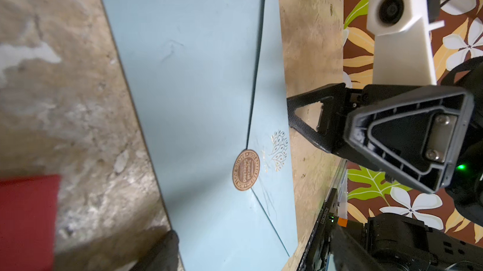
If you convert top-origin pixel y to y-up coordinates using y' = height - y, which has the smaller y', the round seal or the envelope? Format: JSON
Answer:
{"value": "the round seal"}
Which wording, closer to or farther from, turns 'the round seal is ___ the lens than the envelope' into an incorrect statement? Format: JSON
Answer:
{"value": "closer to"}
